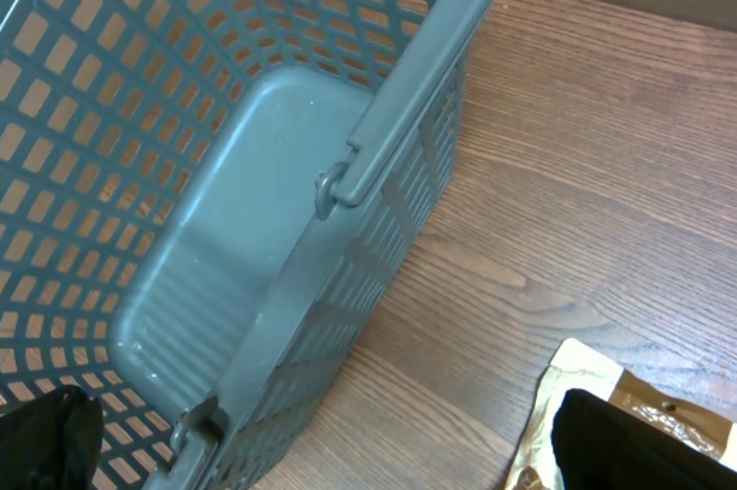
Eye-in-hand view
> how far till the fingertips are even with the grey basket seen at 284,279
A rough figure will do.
0.07 m
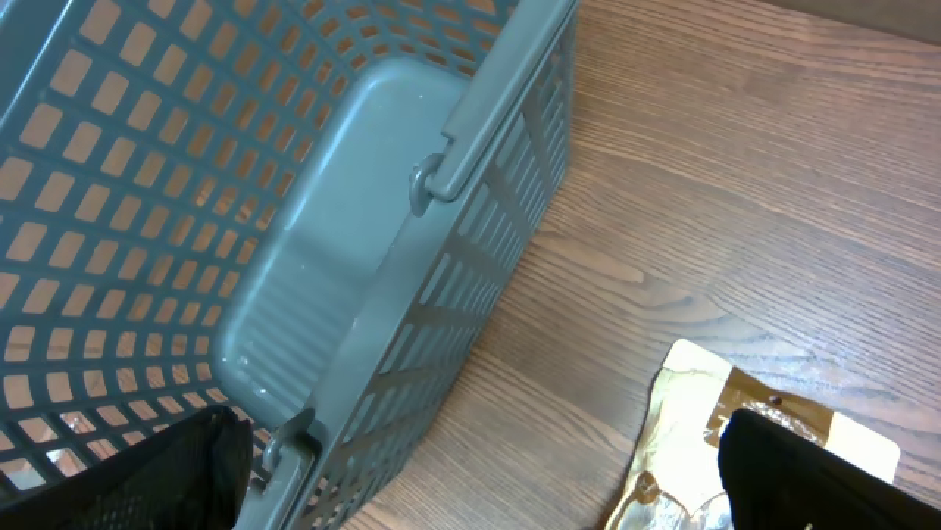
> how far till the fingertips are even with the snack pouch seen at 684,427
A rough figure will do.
0.19 m
